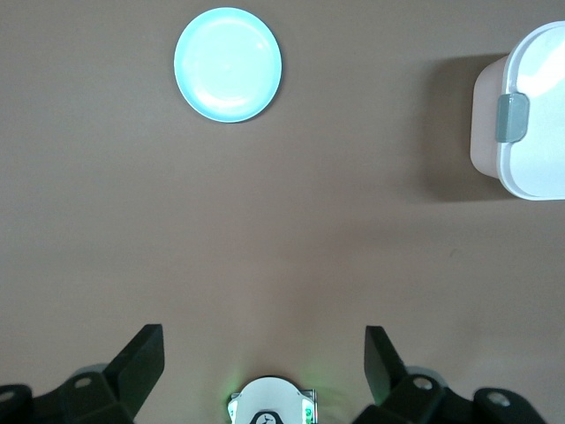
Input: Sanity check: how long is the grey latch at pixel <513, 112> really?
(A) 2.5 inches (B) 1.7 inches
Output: A
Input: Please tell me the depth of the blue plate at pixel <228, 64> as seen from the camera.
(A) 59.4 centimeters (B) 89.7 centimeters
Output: A
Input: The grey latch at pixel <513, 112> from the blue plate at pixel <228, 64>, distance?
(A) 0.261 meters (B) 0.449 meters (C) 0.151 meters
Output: B
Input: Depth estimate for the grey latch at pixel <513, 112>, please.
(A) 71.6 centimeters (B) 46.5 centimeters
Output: B
